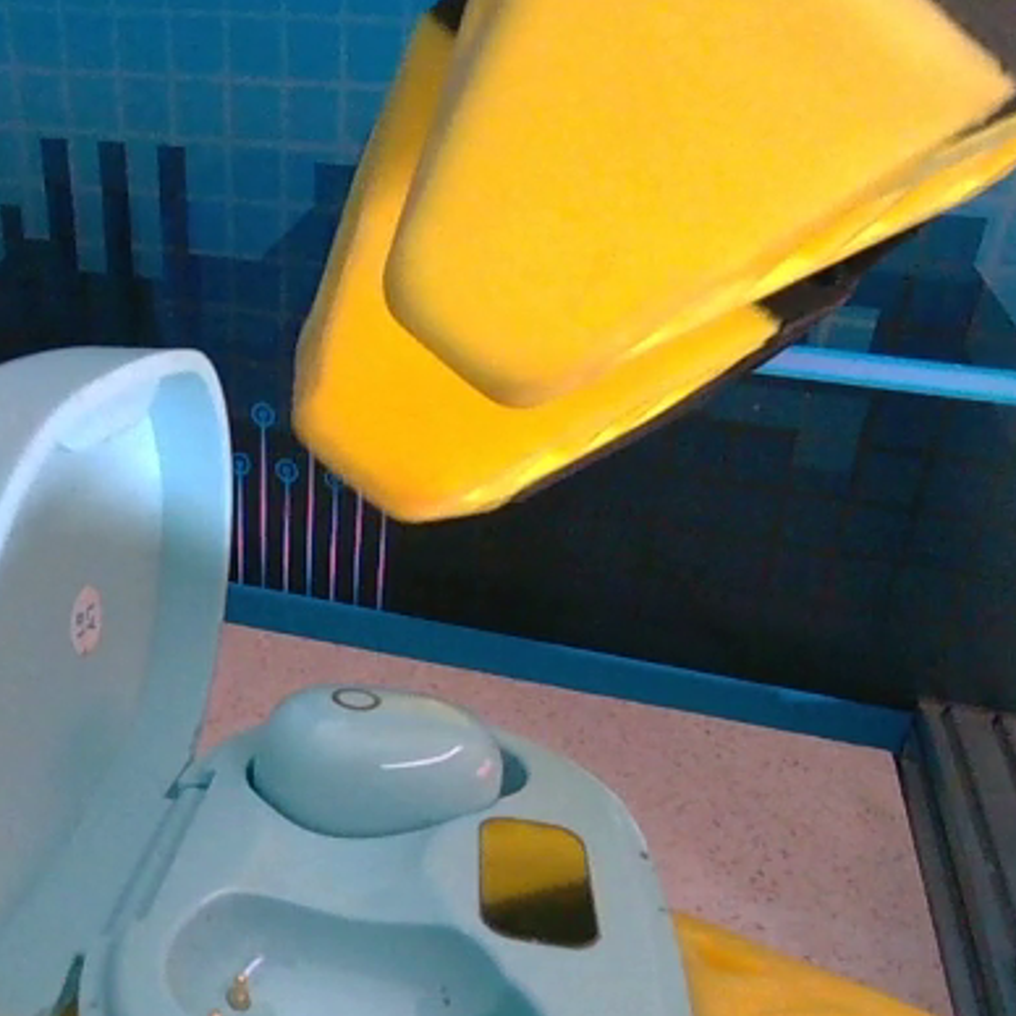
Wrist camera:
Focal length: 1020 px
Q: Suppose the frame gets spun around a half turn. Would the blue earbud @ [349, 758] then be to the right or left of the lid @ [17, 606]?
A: Left
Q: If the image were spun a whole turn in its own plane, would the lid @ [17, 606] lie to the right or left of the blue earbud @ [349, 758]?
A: Left
